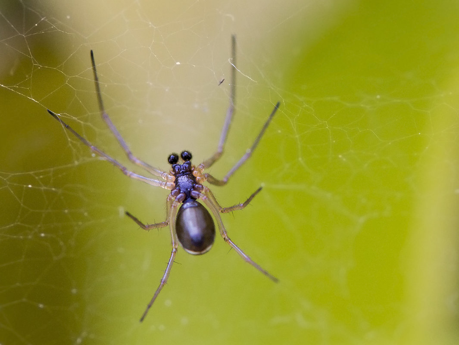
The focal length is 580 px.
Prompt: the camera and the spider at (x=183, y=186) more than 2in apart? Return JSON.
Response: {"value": false}

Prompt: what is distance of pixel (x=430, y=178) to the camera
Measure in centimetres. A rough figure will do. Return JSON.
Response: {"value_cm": 3}

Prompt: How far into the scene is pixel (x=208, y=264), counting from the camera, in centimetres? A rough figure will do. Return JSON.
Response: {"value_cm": 3}

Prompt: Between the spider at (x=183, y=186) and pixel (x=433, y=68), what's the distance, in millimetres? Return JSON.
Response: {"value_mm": 12}

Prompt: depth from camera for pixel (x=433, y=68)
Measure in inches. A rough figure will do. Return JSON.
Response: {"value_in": 1}

